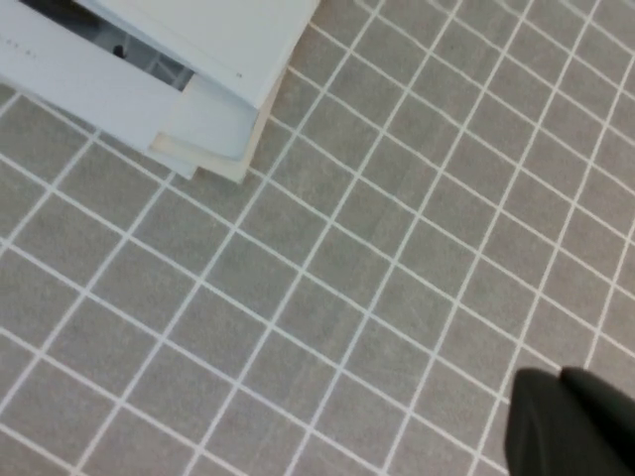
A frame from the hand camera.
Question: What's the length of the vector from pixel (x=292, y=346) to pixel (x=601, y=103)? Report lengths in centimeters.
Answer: Best guess: 31.0 cm.

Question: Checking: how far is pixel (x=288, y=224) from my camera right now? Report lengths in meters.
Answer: Close to 0.376 m.

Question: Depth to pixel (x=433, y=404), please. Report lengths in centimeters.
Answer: Roughly 36.8 cm.

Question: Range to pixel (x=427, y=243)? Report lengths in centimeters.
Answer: Maybe 39.7 cm.

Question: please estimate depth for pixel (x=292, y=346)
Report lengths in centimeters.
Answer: I'd say 35.6 cm.

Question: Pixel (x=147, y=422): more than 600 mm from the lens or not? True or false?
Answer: false

